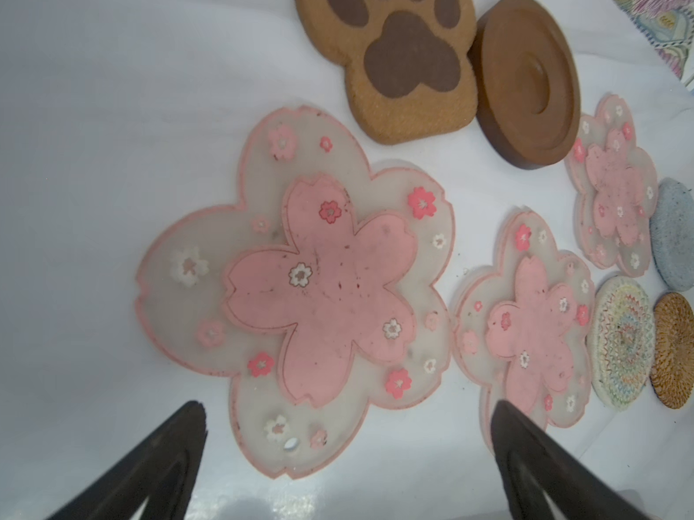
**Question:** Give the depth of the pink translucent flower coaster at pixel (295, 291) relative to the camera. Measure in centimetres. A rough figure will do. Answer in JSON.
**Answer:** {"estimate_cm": 14}

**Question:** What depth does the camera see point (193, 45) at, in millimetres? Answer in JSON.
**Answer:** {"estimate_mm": 120}

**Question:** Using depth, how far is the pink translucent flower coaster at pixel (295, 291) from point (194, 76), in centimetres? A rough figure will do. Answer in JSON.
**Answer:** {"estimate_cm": 9}

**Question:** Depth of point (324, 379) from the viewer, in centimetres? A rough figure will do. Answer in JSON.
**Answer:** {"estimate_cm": 14}

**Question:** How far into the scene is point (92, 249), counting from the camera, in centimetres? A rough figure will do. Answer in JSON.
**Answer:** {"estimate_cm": 11}

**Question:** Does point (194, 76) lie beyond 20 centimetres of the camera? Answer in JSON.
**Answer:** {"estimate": false}

